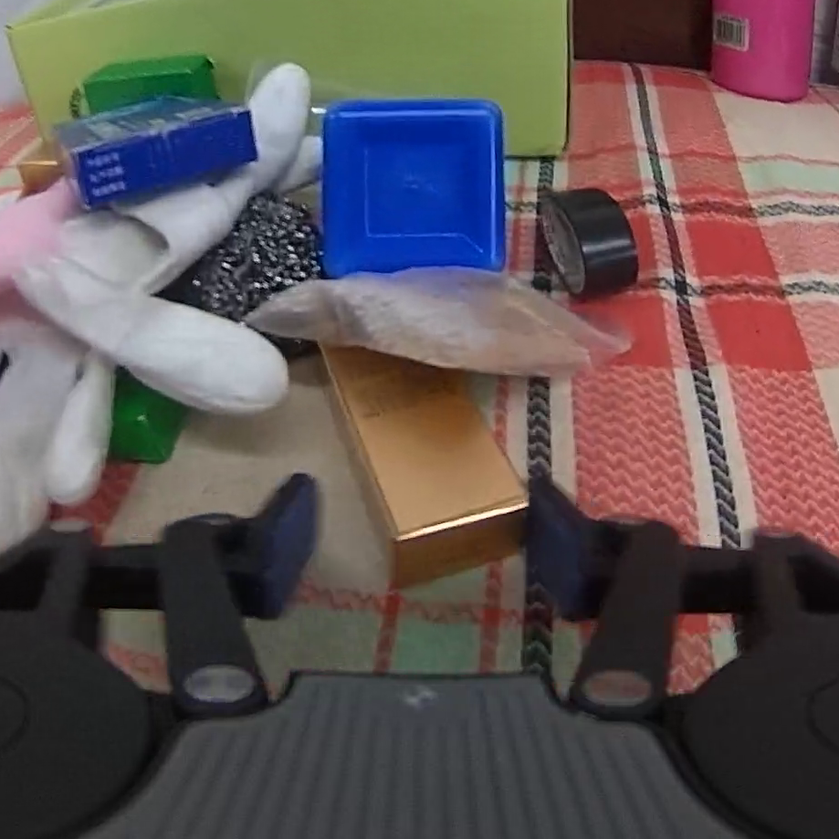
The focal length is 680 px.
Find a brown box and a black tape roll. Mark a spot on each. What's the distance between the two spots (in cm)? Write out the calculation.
Brown box: at (448, 497), depth: about 14.6 cm
Black tape roll: at (585, 228), depth: about 21.4 cm
Gap in the image plane: about 8.4 cm
Depth gap = 21.4 - 14.6 = 6.8 cm
Distance = sqrt(gap in the image plane^2 + depth gap^2) = sqrt(8.4^2 + 6.8^2) = 10.8 cm
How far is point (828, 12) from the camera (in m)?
0.365
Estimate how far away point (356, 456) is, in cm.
16.3
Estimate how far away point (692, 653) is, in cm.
12.7
